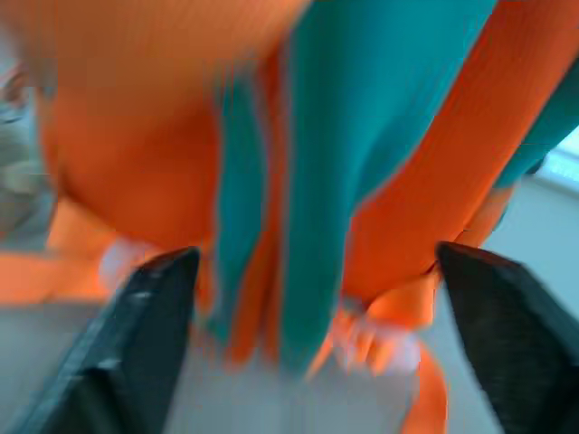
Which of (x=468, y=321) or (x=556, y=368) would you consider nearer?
(x=556, y=368)

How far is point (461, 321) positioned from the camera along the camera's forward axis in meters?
0.091

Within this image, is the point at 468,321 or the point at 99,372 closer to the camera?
the point at 99,372

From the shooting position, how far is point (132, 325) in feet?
0.211

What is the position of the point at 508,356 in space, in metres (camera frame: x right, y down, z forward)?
(0.046, 0.029, 0.073)

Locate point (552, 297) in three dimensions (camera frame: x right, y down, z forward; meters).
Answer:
(0.051, 0.016, 0.068)

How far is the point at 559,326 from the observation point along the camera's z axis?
0.062 meters

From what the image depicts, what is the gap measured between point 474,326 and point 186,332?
0.072 m

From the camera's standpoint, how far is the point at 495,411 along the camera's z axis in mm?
76

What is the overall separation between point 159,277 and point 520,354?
0.248ft

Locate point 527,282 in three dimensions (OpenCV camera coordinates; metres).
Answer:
(0.050, 0.013, 0.072)

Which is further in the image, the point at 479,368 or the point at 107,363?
the point at 479,368

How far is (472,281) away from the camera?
86 mm

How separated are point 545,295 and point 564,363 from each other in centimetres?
1.3

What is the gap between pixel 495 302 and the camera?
78 millimetres

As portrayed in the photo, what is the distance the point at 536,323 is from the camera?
0.066m

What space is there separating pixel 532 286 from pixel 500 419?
29 millimetres

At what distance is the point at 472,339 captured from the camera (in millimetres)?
85

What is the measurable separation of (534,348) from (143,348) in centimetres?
7.3

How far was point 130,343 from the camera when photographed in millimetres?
62

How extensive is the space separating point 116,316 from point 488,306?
3.11 inches
